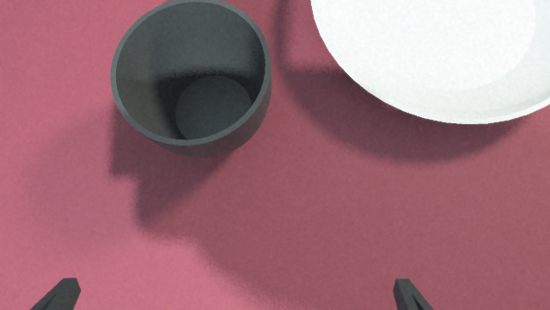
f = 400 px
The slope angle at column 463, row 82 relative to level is 0 degrees.
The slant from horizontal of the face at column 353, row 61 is 37 degrees.
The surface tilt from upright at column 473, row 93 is 62 degrees.
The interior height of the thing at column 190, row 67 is 5 centimetres.
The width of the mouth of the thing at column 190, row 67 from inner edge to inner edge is 6 centimetres.
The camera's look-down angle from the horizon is 75 degrees.
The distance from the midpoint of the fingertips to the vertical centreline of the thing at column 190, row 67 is 9 centimetres.
